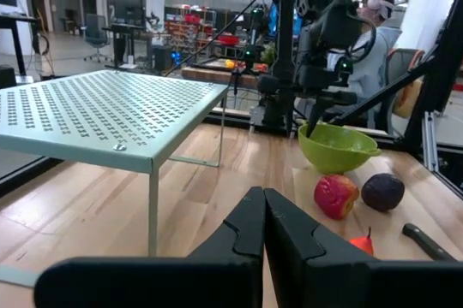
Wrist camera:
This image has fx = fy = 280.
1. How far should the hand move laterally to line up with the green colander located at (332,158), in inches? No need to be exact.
right by 6
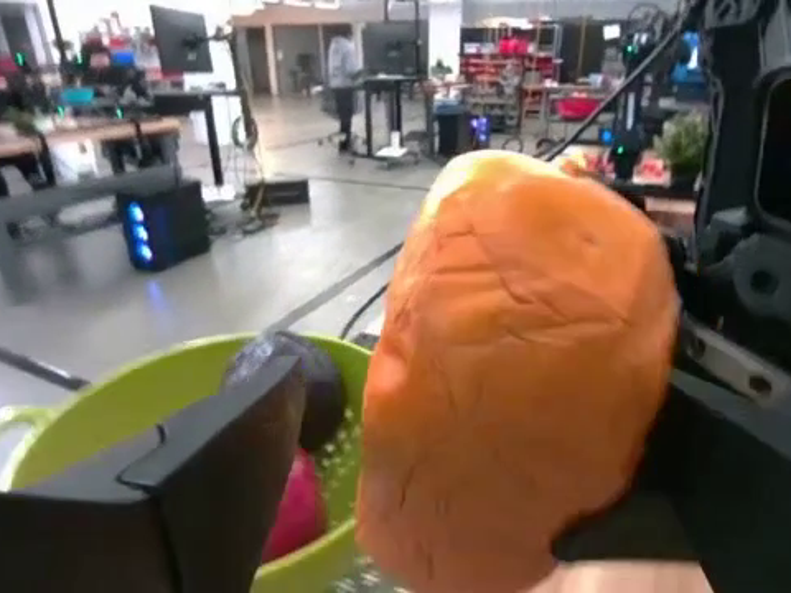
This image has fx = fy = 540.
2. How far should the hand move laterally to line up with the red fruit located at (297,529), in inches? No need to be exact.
left by 2
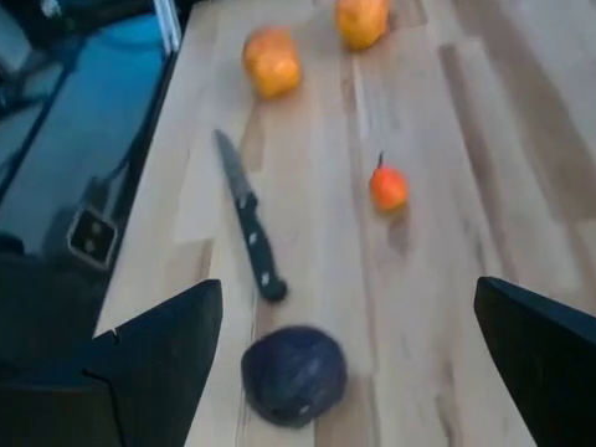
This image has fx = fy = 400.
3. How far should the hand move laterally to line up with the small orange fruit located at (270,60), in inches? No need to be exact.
left by 2
